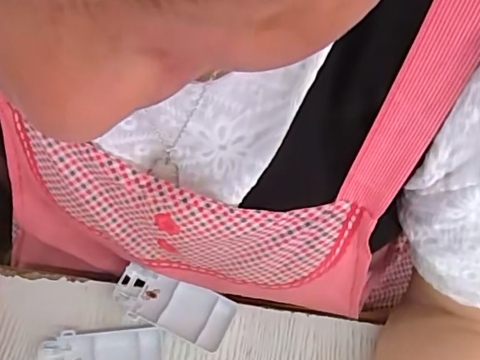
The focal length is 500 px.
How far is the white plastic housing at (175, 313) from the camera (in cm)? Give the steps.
Edges: (119, 279), (228, 329)
Real size ≈ 9.5 cm
Apparent size = √((228 − 119)² + (329 − 279)²) = 120 px
Depth = focal length × real size ÷ apparent size = 500 × 9.5 ÷ 120 = 39.6 cm
